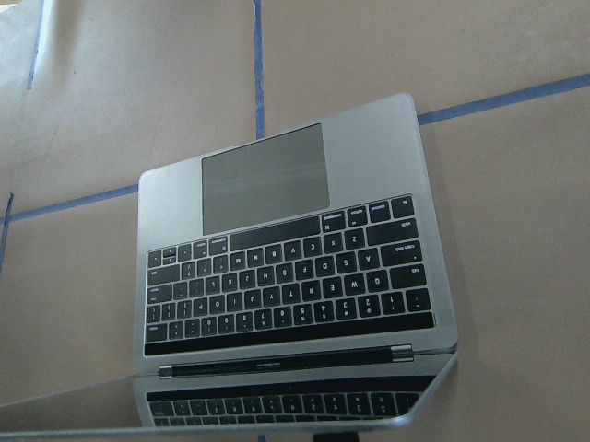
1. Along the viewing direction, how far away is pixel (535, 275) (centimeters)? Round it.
About 30 centimeters.
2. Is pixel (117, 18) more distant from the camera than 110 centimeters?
No.
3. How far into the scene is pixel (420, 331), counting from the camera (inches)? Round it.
About 12 inches.
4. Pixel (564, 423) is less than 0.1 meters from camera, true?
No.
